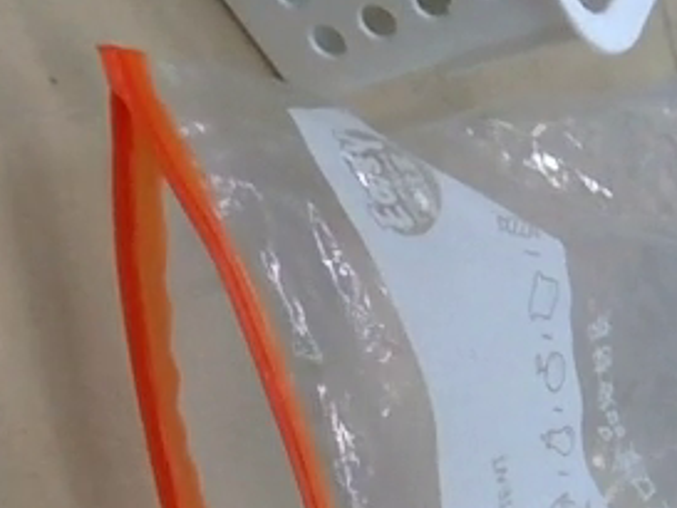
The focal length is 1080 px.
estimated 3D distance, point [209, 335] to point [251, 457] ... 3.0 centimeters
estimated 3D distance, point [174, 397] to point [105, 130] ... 6.1 centimeters
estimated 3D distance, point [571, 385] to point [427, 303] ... 4.9 centimeters
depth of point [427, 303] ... 21.8 centimeters
